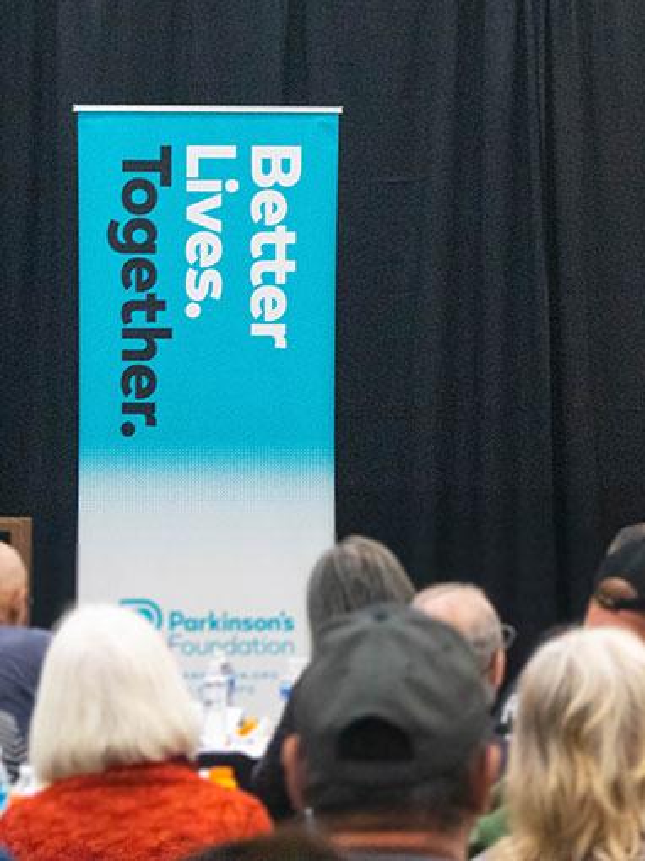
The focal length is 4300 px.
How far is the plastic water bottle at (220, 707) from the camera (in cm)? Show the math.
Endpoints: (218, 652), (222, 750)
Real size ~ 24.9 cm
Size in pixels = sqrt((222 - 218)**2 + (750 - 652)**2) = 98 px
Distance from the camera = focal length * real size / size in pixels = 4300 * 24.9 / 98 = 1092.6 cm
